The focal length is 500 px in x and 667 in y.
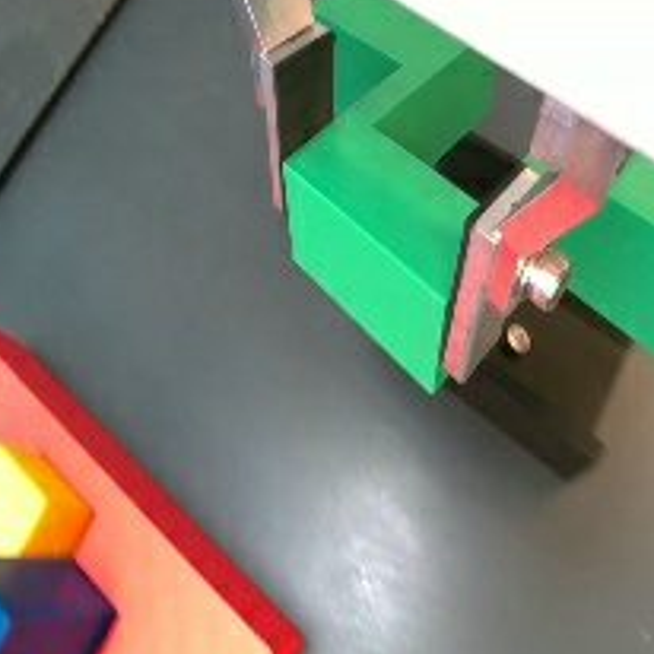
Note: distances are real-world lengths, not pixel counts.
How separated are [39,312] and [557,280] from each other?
1.071 feet

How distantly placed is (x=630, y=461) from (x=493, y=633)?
9.1 centimetres

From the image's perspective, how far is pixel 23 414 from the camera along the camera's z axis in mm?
247

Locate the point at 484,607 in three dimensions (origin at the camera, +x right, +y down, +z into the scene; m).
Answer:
(0.075, 0.100, 0.228)

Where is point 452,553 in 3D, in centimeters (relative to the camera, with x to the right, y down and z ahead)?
(6.2, 8.4, 23.8)

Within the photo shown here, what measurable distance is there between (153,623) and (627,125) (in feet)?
0.700

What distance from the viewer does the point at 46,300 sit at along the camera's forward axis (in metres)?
0.332

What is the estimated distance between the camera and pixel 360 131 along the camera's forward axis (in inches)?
6.42

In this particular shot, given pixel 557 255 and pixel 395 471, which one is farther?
pixel 395 471

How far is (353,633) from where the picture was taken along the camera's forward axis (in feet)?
0.780

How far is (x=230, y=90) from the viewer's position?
1.135 feet

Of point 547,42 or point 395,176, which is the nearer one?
point 547,42

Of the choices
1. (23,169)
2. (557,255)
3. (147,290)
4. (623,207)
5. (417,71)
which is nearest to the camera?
(557,255)

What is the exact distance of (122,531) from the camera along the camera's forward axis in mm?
220

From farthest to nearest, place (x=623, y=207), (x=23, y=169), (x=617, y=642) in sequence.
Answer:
1. (x=23, y=169)
2. (x=617, y=642)
3. (x=623, y=207)

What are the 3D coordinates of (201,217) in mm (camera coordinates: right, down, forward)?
(-80, -52, 323)

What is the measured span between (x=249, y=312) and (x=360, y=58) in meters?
0.137

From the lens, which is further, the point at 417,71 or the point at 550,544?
the point at 550,544

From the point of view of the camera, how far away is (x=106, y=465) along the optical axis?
9.44 inches

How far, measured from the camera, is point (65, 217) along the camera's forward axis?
13.68 inches

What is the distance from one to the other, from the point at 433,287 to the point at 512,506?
0.477ft

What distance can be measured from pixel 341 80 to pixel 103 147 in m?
0.219

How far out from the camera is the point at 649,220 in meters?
0.138
